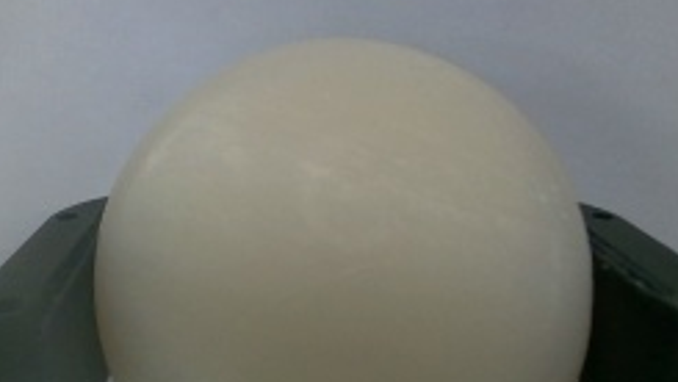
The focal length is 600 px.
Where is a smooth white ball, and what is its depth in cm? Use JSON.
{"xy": [344, 269], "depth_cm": 6.7}
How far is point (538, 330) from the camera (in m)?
0.069
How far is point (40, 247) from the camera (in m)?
0.082
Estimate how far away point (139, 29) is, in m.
0.133
